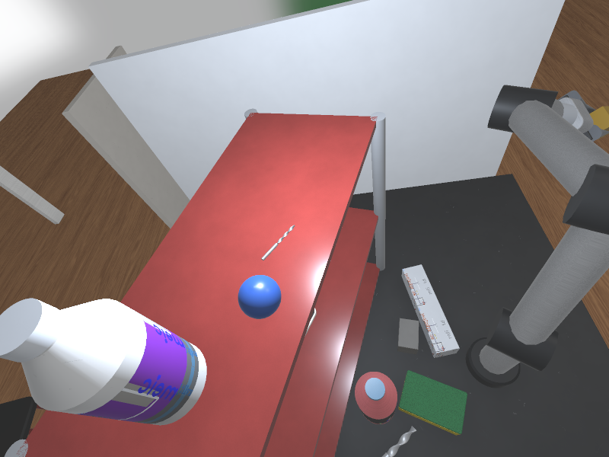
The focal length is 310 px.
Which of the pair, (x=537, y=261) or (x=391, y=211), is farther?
(x=391, y=211)

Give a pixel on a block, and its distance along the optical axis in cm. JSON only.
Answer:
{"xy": [408, 336], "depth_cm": 63.5}

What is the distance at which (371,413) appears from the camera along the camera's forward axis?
494 millimetres

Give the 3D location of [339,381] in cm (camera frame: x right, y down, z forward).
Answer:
(7.3, 31.8, 64.0)

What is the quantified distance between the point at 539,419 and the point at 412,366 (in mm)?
220

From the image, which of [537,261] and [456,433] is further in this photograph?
[537,261]

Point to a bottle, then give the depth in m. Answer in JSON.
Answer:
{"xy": [376, 397], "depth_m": 0.465}

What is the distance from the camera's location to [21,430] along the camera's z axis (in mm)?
1198

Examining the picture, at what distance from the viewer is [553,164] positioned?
377mm

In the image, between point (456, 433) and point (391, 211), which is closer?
point (456, 433)

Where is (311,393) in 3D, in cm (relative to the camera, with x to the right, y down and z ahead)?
(1.0, 23.6, 44.3)

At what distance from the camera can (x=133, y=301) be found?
0.337 m

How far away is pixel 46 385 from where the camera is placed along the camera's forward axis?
17.0 centimetres

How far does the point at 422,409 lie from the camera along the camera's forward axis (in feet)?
1.833

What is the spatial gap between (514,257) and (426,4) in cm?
58.2

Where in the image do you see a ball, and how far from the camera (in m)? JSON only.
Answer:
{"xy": [259, 296], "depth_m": 0.266}

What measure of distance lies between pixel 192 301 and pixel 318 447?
0.449 meters

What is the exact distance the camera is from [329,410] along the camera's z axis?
61.4 centimetres

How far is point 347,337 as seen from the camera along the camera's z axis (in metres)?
0.689

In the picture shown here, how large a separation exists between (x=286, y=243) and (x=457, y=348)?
470mm
